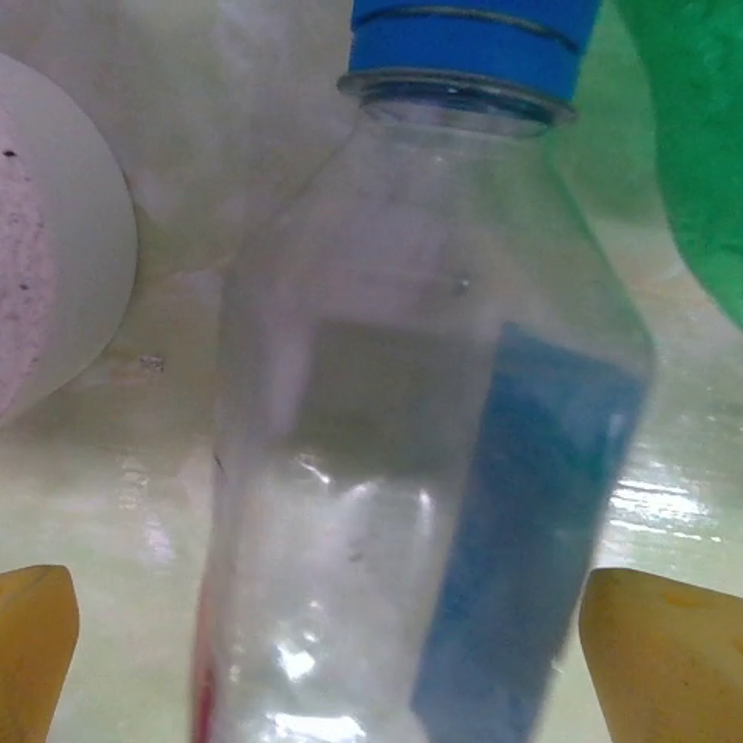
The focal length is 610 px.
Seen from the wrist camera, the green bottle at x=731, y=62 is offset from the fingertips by 6.5 cm right.
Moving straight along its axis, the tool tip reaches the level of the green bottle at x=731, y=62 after 4.3 cm.
